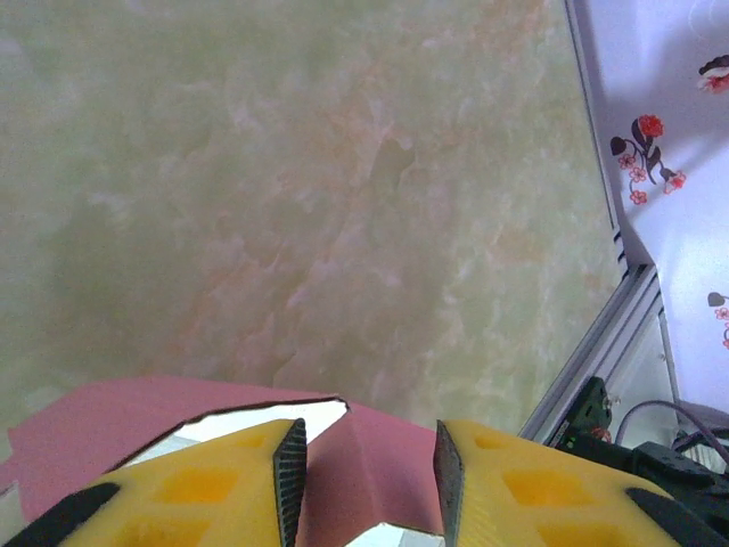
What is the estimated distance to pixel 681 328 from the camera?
64.3cm

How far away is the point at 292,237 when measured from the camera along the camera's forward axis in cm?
25.5

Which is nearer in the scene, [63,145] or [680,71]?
[63,145]

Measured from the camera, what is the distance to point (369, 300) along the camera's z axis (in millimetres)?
293

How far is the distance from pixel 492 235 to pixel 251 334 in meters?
0.225

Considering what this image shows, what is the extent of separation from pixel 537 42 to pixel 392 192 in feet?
0.767

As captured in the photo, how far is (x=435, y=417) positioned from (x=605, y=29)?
1.579 feet

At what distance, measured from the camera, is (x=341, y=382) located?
28.2 centimetres

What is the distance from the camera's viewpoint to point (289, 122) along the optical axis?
25.1cm

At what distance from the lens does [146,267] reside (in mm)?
207

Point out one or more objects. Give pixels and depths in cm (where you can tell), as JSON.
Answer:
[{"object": "paper box", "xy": [114, 424]}, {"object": "table", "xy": [342, 171], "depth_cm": 27.5}]

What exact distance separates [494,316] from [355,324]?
0.498ft

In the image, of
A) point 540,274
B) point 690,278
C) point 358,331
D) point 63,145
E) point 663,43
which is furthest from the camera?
point 690,278

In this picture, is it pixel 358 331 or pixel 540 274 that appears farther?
pixel 540 274

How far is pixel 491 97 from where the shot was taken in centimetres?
36.7

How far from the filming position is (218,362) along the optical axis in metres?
0.231

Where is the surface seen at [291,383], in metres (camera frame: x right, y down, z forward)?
(-0.043, 0.064, 0.259)

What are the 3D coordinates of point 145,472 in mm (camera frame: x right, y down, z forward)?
(-33, 30, 67)
